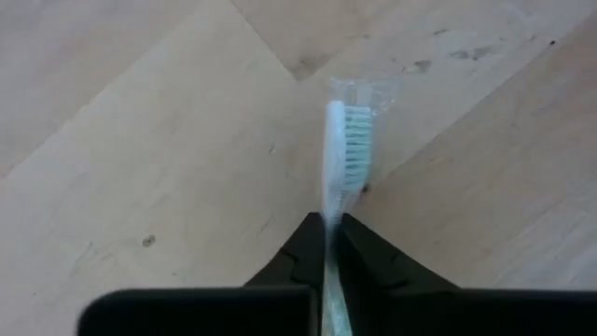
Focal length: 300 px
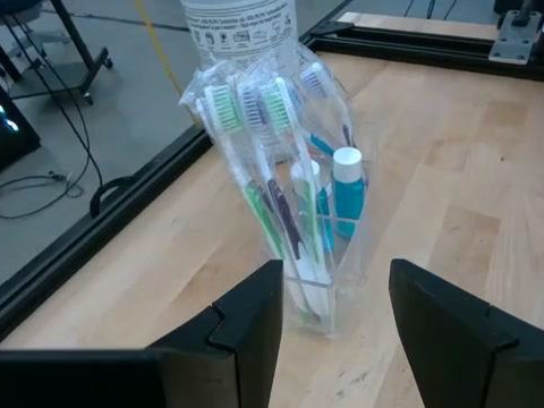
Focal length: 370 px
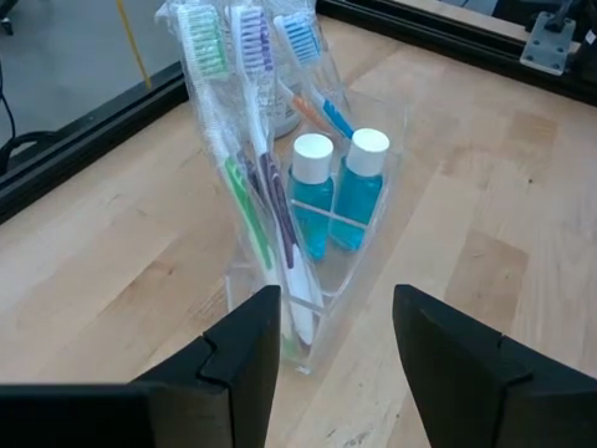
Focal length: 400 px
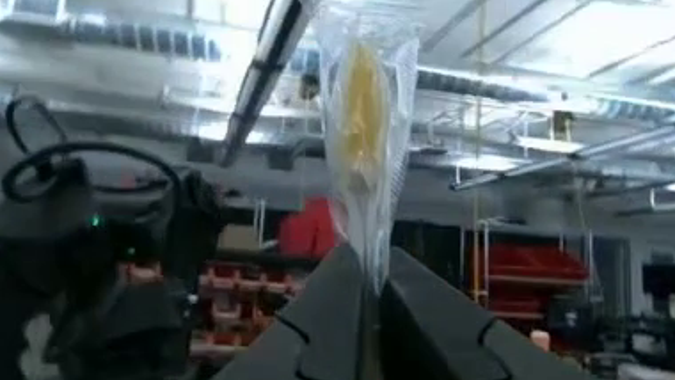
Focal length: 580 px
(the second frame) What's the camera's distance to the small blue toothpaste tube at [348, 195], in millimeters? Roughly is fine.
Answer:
299
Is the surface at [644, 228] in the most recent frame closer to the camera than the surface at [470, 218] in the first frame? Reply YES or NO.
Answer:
NO
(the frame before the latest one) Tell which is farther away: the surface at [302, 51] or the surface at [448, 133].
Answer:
surface at [448, 133]
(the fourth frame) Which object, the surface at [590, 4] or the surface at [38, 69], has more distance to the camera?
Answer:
surface at [38, 69]
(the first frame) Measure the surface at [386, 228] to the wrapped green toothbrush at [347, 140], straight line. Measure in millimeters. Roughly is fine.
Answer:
36
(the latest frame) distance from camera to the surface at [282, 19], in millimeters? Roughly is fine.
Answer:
3524
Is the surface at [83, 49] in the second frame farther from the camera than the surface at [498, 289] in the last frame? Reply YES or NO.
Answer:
NO
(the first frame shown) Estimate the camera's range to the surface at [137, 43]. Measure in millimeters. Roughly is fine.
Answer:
112
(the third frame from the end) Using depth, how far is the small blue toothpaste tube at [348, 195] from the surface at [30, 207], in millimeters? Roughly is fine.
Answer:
1973
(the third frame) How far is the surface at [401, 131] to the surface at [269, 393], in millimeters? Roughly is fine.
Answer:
359
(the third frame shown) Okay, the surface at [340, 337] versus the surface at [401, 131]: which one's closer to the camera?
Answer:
surface at [340, 337]
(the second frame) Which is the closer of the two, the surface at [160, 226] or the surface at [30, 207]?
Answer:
surface at [160, 226]
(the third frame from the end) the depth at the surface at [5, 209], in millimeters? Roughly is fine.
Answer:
1874
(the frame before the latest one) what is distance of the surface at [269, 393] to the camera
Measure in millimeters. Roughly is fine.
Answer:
89
